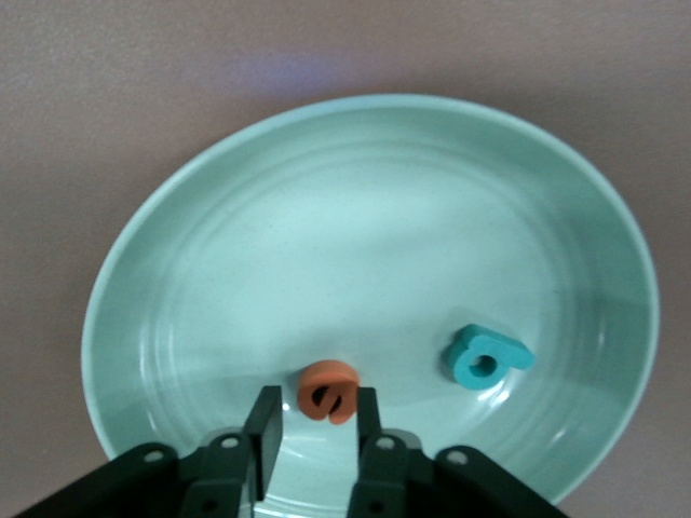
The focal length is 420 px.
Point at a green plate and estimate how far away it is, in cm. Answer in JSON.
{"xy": [216, 216], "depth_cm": 13.3}
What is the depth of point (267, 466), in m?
0.14
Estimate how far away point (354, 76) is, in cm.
13.1
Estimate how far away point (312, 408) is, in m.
0.16
